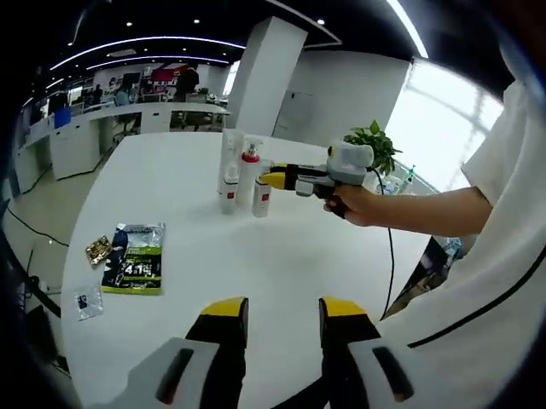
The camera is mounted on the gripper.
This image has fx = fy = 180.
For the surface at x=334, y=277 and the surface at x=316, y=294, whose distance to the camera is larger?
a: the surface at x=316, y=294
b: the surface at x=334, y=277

b

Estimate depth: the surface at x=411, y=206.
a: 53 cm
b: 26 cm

b

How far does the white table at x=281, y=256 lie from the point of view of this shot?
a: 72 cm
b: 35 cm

b

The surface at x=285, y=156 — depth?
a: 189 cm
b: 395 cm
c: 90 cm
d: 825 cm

c

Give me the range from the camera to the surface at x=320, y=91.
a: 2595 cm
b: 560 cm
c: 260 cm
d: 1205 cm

c

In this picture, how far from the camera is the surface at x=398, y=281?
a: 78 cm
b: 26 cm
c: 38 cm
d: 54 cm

c

